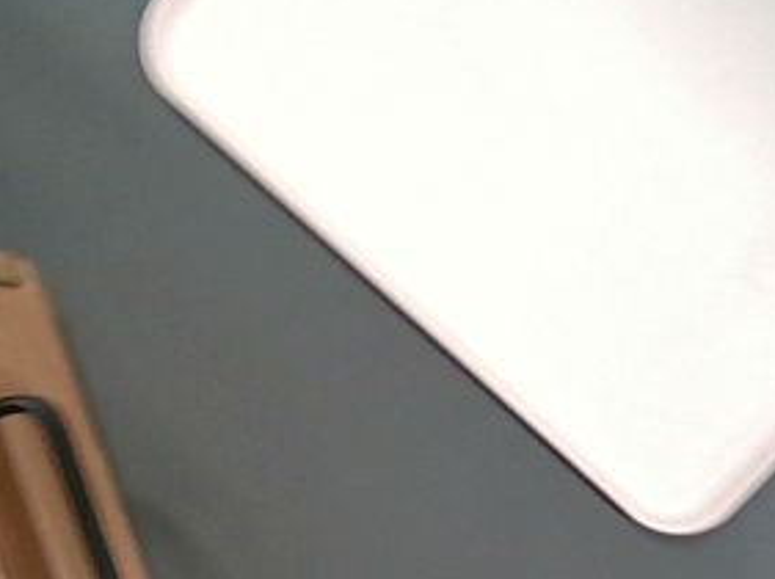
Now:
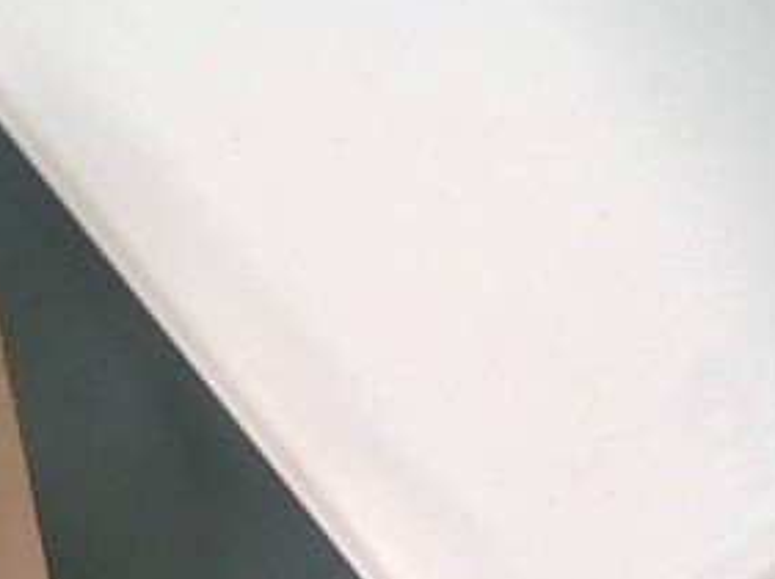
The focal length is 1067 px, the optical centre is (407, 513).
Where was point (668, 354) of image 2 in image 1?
[727, 238]
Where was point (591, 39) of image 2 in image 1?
[639, 32]
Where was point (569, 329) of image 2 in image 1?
[655, 233]
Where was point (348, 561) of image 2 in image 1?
[525, 423]
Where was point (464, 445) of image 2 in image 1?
[594, 326]
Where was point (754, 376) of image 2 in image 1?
out of view
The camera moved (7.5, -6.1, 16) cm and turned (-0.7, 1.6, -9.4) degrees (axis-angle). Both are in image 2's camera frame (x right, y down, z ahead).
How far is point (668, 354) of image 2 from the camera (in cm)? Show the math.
In image 1: (727, 238)
Lens distortion: small
With the camera's turn undone = (727, 238) rotated by (0.7, -1.6, 9.4) degrees = (737, 280)
Parallax in y = 280 - 354 = -74 px
Pixels from centre = 280 - 513 = -233 px
Depth = (focal length * move down - pixels from centre * move ahead) / parallax = (1067 * (-6.1) - (-233) * 16) / (-74) = (-6508.7 - (-3728)) / (-74) = -2780.7 / (-74) = 37.6 cm
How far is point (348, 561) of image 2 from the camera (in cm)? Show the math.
In image 1: (525, 423)
Lens distortion: small
With the camera's turn undone = (525, 423) rotated by (0.7, -1.6, 9.4) degrees = (509, 428)
Parallax in x = 509 - 348 = 161 px
Pixels from centre = 509 - 407 = 102 px
Depth = (focal length * move right - pixels from centre * move ahead) / parallax = (1067 * 7.5 - 102 * 16) / 161 = (8002.5 - 1632) / 161 = 6370.5 / 161 = 39.6 cm
